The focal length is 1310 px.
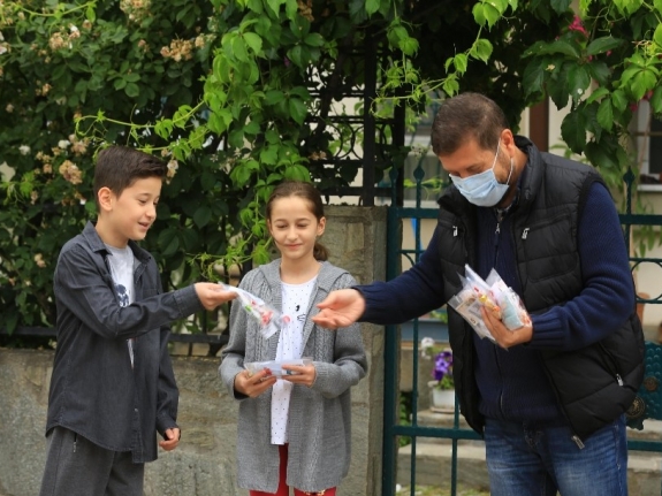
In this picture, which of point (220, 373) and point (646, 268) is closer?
point (220, 373)

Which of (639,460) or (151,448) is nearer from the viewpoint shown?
(151,448)

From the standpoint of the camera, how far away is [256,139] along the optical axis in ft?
17.0

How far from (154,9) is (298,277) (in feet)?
4.90

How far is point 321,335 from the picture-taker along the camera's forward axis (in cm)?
447

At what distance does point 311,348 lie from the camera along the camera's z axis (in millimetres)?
4472

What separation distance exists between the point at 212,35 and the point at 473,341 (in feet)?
6.36

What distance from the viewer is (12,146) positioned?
224 inches

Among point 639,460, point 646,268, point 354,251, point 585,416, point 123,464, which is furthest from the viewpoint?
point 646,268

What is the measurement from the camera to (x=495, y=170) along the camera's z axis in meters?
3.59

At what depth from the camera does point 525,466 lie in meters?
3.81

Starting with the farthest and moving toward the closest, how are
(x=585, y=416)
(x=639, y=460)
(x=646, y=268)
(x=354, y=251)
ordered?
(x=646, y=268) > (x=639, y=460) > (x=354, y=251) > (x=585, y=416)

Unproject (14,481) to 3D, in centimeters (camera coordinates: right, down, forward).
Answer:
(-140, 103, 575)

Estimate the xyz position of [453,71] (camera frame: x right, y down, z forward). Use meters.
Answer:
(0.53, -0.76, 5.66)

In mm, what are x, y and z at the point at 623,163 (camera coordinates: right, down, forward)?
(1081, -311, 4864)

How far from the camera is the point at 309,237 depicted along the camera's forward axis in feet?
14.6

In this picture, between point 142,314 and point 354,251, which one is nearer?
point 142,314

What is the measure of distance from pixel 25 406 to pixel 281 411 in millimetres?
1718

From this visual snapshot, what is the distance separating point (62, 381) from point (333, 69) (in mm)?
1950

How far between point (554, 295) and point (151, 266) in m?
1.45

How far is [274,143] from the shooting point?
16.6 ft

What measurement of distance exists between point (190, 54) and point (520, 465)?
7.61 feet

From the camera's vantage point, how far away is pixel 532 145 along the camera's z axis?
12.2 feet
